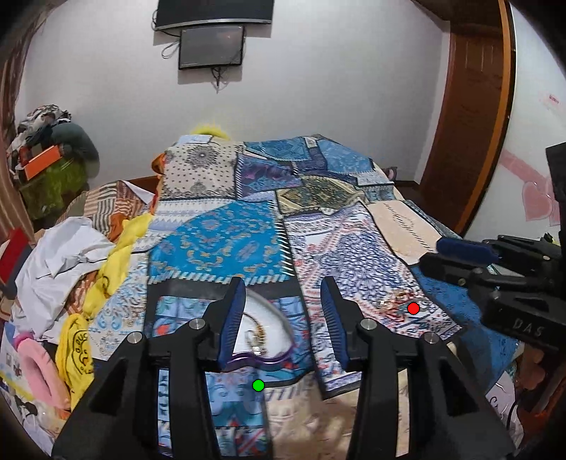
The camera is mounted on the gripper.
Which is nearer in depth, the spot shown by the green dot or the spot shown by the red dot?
the spot shown by the green dot

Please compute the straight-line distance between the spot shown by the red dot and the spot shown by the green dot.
19.6 centimetres

